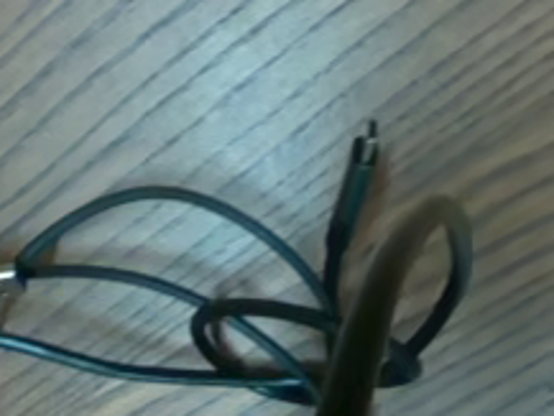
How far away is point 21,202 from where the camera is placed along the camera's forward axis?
0.873 ft

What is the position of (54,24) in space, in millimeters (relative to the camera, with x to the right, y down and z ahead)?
(-68, -56, 260)

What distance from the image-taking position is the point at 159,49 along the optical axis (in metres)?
0.258

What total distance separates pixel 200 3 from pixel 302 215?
7.1cm

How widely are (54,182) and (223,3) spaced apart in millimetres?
77

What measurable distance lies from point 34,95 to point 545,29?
15.7 centimetres

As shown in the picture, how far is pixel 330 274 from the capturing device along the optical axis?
257 millimetres

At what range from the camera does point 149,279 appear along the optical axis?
10.36 inches

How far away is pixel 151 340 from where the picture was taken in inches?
10.50

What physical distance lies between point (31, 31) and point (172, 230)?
0.075 metres

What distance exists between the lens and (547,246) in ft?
0.830

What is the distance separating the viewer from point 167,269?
10.40 inches

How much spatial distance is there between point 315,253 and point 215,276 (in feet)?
0.106

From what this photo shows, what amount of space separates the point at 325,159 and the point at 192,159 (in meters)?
0.041

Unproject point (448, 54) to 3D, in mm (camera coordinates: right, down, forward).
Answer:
(52, -46, 250)

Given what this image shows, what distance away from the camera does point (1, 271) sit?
0.266 m

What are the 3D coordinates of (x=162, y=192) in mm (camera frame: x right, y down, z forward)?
(-36, -4, 261)

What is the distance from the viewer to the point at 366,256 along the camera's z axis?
0.257 metres
